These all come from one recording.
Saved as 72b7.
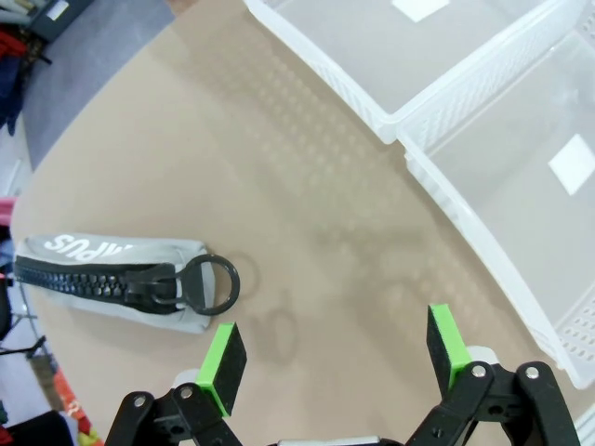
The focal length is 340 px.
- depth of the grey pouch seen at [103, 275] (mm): 201
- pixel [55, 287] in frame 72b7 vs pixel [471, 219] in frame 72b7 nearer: pixel [471, 219] in frame 72b7
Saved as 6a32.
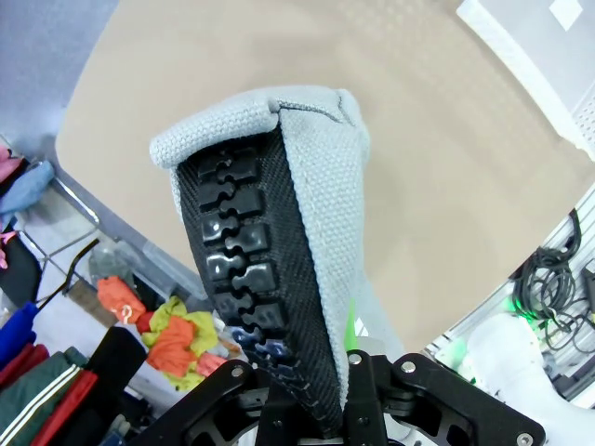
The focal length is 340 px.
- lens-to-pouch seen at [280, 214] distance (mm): 66
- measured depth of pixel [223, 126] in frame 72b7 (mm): 292
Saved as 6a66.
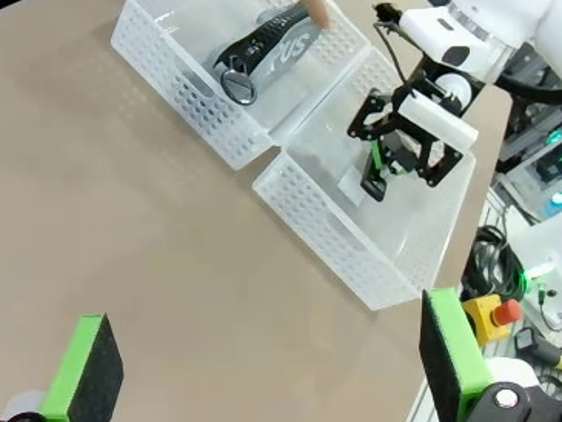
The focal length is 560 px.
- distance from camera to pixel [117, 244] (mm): 460
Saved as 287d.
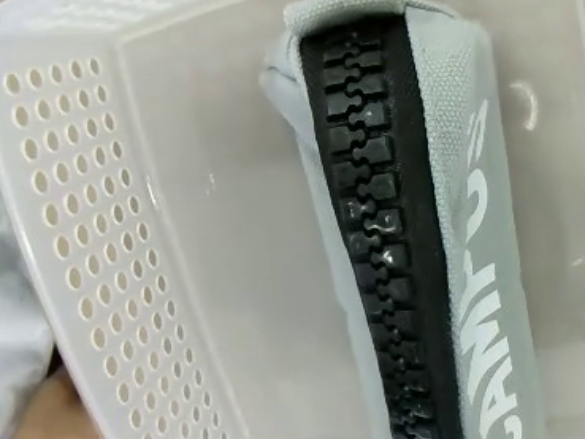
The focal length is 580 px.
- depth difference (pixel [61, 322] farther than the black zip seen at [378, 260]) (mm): 55
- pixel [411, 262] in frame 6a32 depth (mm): 398
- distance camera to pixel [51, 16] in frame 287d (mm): 170
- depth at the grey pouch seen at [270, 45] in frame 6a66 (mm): 559
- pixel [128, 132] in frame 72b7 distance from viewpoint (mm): 319
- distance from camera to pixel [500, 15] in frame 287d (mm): 190
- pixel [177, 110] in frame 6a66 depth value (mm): 559
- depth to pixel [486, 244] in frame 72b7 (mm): 171
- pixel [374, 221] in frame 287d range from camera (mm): 130
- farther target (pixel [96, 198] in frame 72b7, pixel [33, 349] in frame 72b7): pixel [33, 349] in frame 72b7
